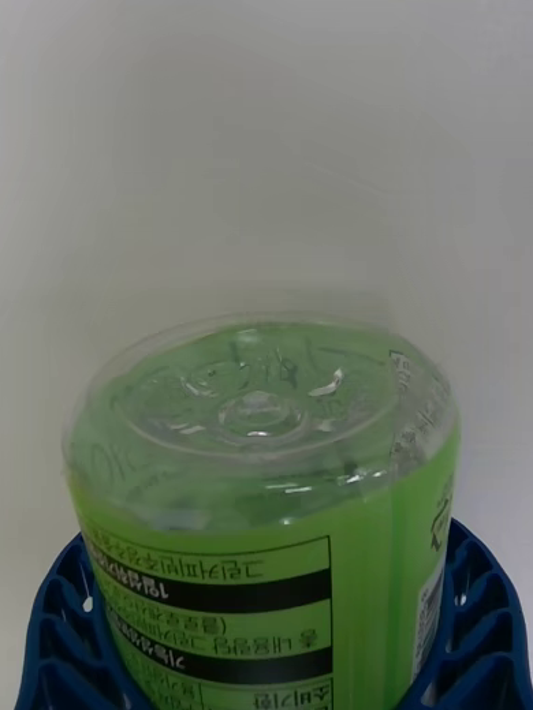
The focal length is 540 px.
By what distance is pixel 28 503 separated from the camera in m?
0.17

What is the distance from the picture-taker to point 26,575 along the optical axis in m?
0.18

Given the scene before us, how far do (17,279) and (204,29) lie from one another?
0.08m

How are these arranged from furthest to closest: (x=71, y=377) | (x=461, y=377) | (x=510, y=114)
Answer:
(x=71, y=377)
(x=461, y=377)
(x=510, y=114)

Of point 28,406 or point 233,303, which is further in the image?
point 28,406

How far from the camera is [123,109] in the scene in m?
0.12

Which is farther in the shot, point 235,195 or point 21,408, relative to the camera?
point 21,408

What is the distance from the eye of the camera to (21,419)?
15.7 centimetres

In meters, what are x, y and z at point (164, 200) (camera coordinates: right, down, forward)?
(-0.023, -0.036, 0.123)

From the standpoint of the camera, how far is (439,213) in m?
0.11

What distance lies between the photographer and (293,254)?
121 millimetres

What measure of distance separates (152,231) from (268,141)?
0.114 ft

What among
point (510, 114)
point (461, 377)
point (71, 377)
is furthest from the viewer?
point (71, 377)

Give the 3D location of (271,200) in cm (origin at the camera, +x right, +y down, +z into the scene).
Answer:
(0.1, -3.4, 11.7)

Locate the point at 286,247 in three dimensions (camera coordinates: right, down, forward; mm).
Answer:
(4, -24, 120)

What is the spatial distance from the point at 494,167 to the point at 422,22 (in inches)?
1.21

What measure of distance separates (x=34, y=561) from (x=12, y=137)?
13.2 cm

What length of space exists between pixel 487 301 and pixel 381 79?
0.05 metres

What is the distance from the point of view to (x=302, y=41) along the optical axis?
10.4cm

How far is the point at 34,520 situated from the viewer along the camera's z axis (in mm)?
171

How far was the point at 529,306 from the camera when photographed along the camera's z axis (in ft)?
0.37
